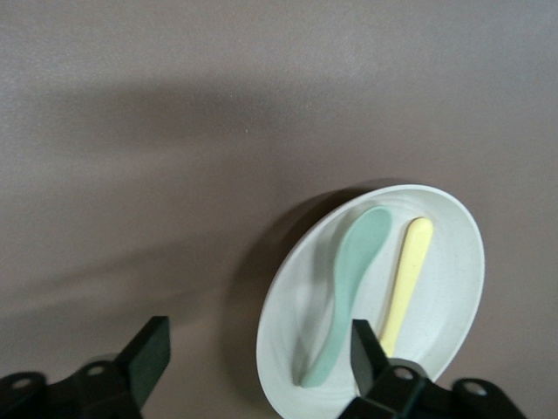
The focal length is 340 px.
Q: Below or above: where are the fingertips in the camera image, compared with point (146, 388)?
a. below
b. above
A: b. above
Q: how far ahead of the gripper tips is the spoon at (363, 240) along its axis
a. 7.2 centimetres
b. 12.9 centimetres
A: a. 7.2 centimetres
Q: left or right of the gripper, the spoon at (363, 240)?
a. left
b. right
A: b. right
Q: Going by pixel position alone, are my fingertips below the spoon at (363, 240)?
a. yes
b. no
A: a. yes
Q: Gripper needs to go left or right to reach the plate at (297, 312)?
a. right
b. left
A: a. right
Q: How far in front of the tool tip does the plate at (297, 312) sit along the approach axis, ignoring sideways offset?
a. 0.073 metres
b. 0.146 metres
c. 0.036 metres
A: a. 0.073 metres
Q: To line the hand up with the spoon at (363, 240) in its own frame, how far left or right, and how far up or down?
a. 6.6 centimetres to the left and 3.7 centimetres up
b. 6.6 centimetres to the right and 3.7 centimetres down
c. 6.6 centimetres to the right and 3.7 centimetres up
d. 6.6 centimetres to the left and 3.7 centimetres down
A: c. 6.6 centimetres to the right and 3.7 centimetres up
